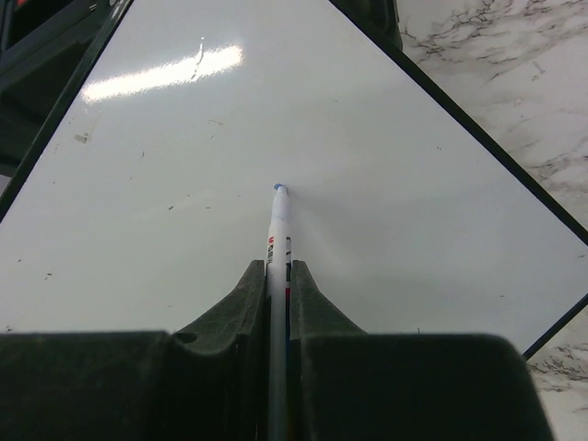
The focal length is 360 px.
* **point (212, 298) camera range:** 7.8 inches
* **camera depth of point (160, 340):** 1.4 inches
* **point (399, 179) depth from viewpoint:** 7.3 inches
* **camera depth of point (565, 178):** 10.0 inches
* **camera depth of point (338, 99):** 6.8 inches
